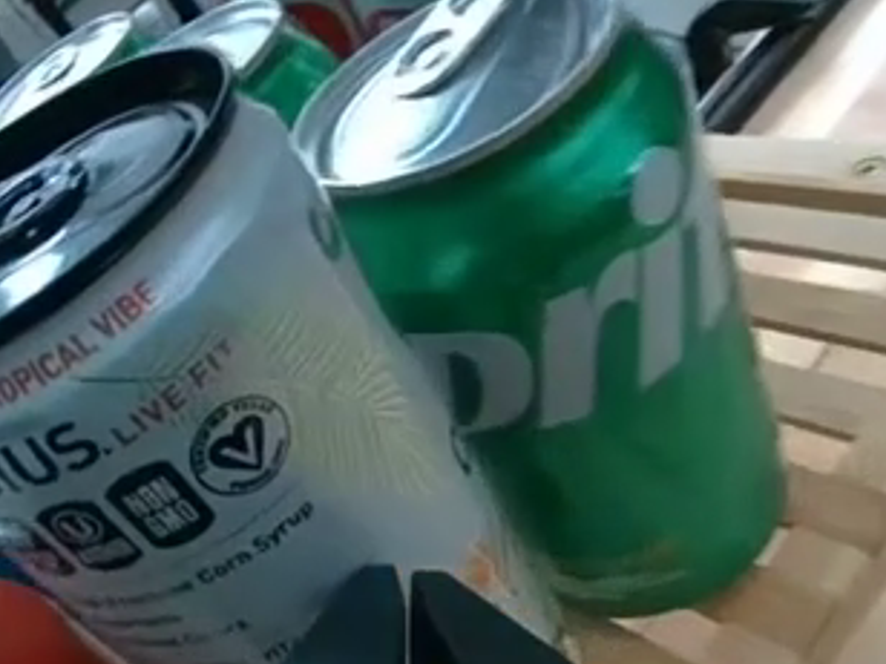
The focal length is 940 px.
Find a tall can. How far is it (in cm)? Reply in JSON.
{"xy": [128, 366], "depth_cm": 9.4}
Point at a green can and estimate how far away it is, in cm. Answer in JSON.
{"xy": [499, 133], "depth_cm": 12.6}
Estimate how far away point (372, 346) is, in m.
0.11
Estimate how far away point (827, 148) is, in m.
0.27
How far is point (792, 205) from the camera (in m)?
0.27
